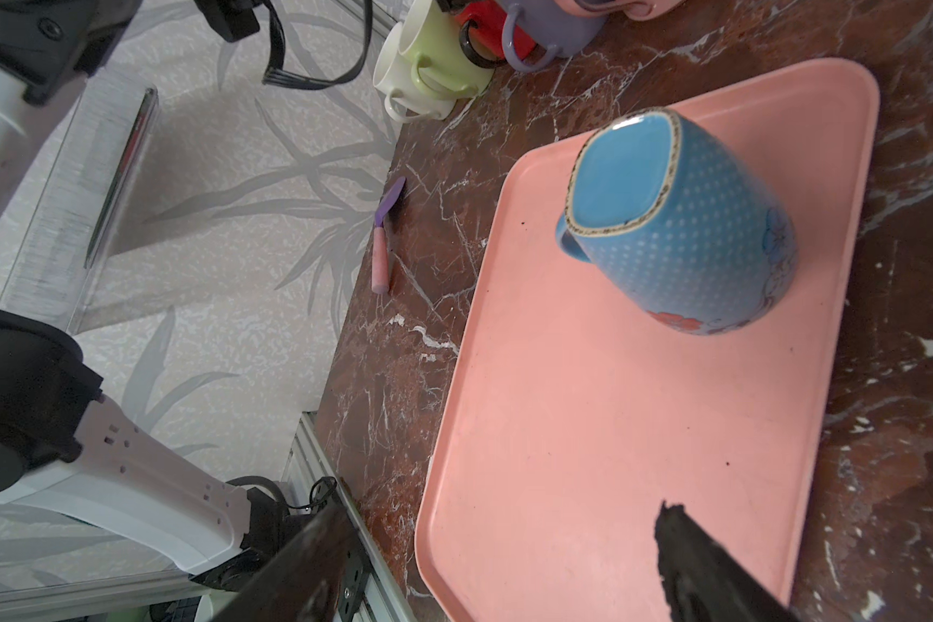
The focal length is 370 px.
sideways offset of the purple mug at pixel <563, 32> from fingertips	65 mm right.
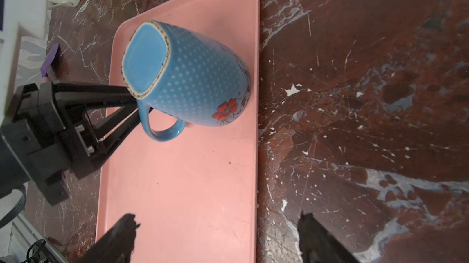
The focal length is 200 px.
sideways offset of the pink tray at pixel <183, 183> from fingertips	35 mm left.
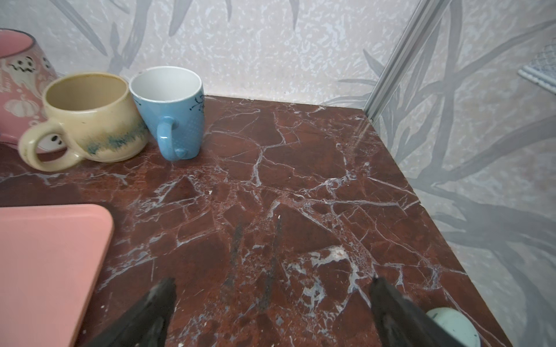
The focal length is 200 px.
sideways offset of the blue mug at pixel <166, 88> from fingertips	142 mm left.
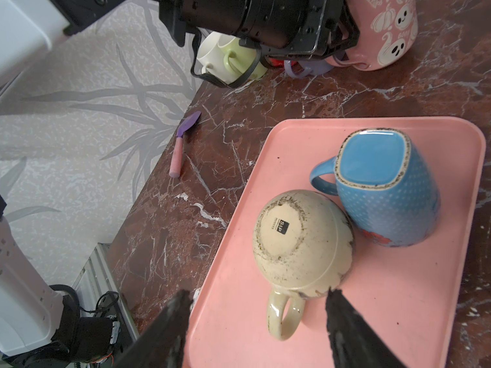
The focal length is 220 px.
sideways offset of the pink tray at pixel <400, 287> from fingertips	138 mm right.
